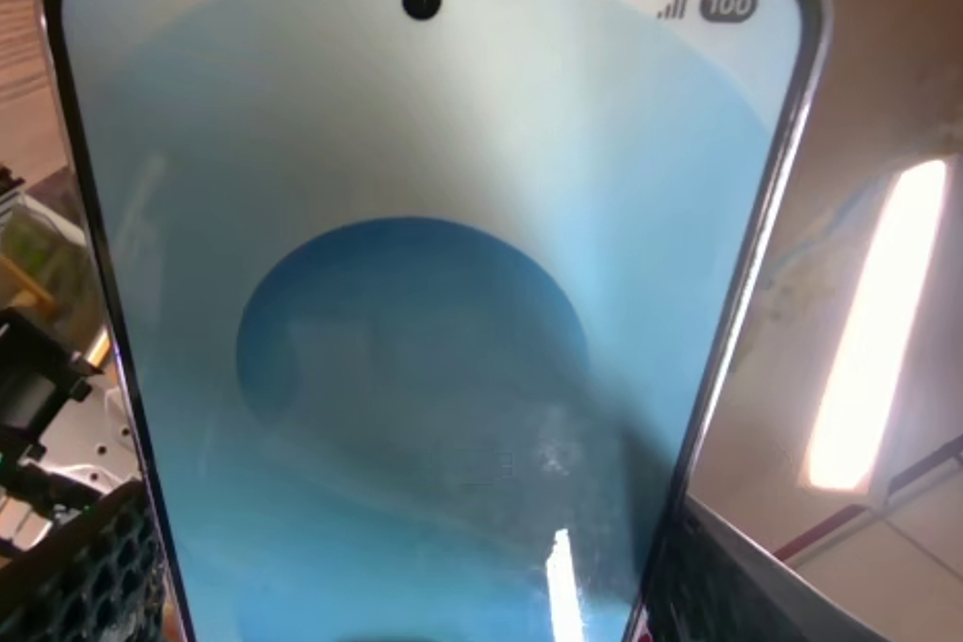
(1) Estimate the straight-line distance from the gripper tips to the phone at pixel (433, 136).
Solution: 5.6 centimetres
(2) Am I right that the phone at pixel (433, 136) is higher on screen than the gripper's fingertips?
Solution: yes
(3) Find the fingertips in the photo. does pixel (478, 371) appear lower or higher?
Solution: higher
